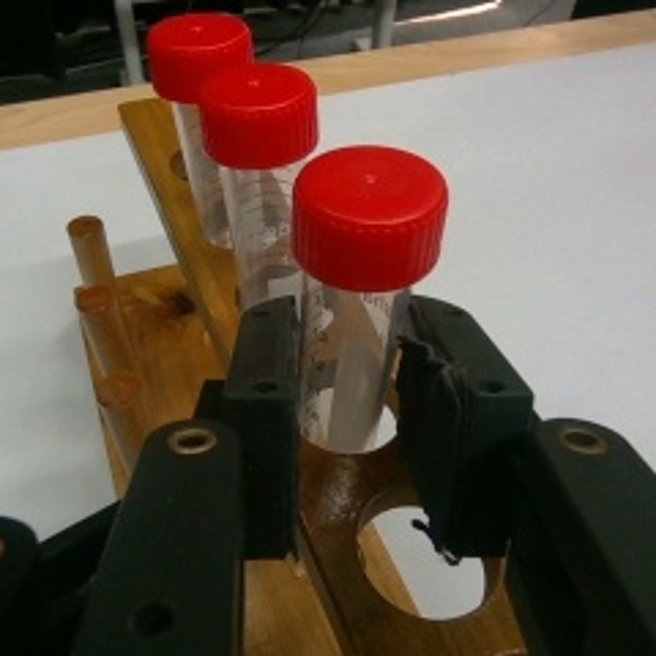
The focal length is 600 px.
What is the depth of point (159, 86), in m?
0.119
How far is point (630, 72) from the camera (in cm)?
42.3
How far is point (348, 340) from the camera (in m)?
0.081
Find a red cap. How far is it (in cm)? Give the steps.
Position in the image: (370, 198)
Opposite edges: (293, 218), (444, 218)
Span in the image = 444 − 293 = 151 px
Actual span ≈ 1.8 cm
Distance from the camera = focal length × actual span ÷ span in the image = 600 × 1.8 ÷ 151 = 7.2 cm
